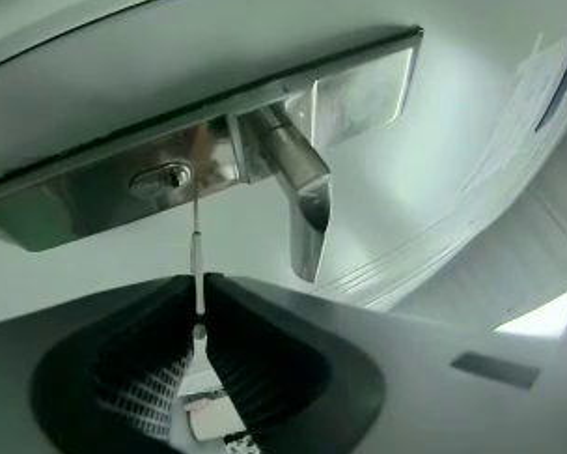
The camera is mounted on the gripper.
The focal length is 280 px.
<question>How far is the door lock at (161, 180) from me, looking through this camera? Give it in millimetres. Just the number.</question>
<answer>154</answer>
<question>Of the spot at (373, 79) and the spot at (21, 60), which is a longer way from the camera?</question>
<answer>spot at (373, 79)</answer>
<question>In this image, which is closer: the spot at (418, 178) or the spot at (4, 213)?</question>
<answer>spot at (4, 213)</answer>
